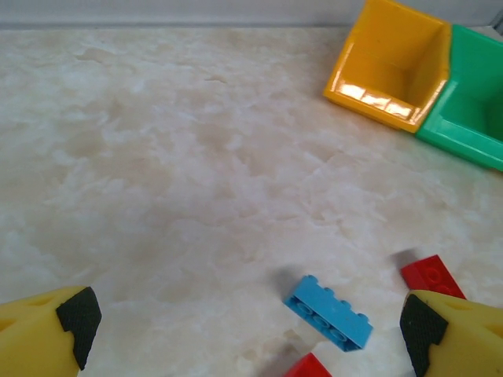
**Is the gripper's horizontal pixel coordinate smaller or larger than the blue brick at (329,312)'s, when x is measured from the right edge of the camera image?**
larger

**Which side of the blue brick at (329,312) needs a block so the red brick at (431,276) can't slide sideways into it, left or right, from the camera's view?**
right

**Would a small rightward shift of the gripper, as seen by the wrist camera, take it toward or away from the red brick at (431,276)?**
toward

